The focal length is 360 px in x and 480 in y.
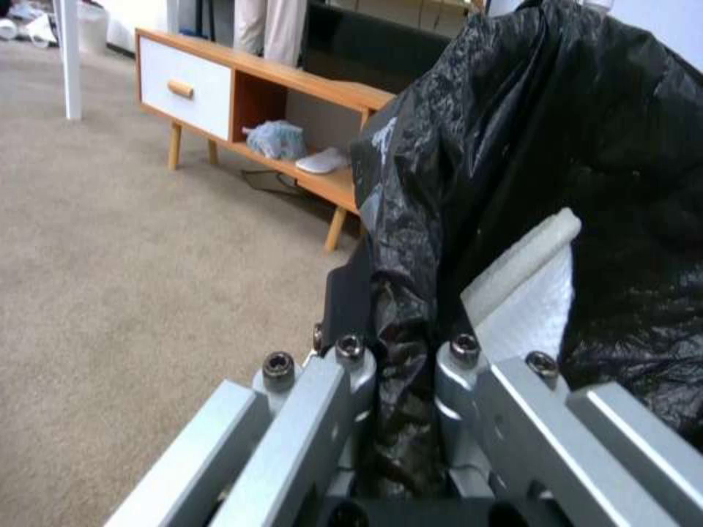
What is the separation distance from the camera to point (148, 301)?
0.797 metres

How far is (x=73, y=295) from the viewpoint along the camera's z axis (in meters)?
0.754

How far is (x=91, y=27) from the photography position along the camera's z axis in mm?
2883

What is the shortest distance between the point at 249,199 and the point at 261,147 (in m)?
0.222

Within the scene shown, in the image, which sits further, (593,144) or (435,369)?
(593,144)

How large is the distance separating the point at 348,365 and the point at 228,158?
1.698 meters

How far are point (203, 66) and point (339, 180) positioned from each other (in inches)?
21.94

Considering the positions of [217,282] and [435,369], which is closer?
[435,369]

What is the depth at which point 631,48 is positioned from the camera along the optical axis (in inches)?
6.10

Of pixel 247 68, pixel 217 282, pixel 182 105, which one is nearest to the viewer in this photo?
pixel 217 282

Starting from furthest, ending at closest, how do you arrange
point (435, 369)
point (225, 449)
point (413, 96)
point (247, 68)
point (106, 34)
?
point (106, 34) > point (247, 68) > point (413, 96) > point (435, 369) > point (225, 449)

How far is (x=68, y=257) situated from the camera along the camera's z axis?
33.38 inches

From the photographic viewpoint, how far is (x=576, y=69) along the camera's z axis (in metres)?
0.152

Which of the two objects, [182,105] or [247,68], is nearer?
[247,68]

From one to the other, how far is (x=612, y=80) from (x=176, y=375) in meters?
0.702

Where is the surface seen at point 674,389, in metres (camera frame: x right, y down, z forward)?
(0.146, 0.043, 0.158)

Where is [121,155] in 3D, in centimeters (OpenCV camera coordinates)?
(-91.0, -32.0, 141.1)

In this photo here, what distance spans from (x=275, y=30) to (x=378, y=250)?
73.02 inches

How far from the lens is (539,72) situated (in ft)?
0.482

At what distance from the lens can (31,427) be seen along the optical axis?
525 mm

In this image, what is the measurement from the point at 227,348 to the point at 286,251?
0.410 metres

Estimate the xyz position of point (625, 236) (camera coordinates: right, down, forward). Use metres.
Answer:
(0.143, -0.010, 0.183)

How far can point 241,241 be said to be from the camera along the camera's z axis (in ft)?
3.596
